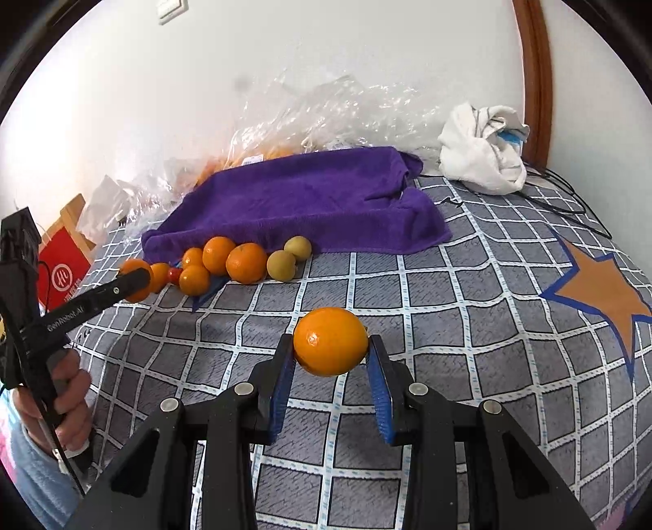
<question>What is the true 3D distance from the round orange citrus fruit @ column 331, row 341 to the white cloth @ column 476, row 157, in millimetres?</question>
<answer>298</answer>
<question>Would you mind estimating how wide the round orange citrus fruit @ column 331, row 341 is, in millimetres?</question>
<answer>32</answer>
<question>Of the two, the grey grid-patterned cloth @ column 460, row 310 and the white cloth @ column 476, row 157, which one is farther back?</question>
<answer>white cloth</answer>
